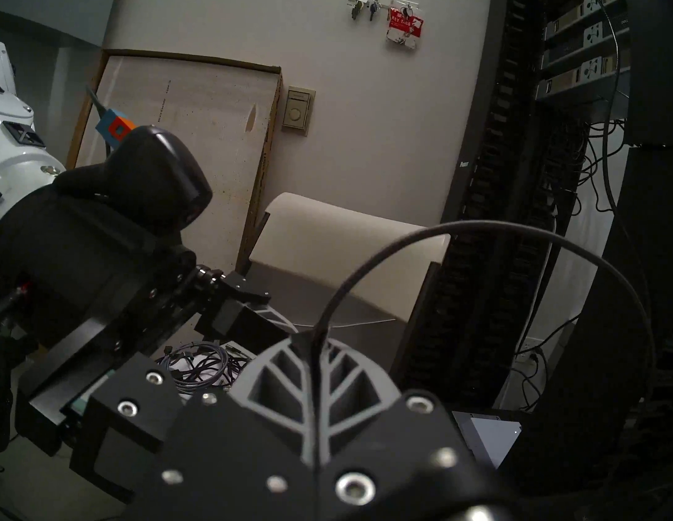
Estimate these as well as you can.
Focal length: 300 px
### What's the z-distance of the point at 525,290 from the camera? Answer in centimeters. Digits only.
93.3

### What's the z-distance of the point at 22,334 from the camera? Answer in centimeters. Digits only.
91.4

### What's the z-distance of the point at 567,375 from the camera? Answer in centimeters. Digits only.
37.2

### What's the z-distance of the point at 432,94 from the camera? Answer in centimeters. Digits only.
91.7

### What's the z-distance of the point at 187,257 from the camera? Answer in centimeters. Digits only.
13.9

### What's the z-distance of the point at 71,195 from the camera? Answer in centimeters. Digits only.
10.4

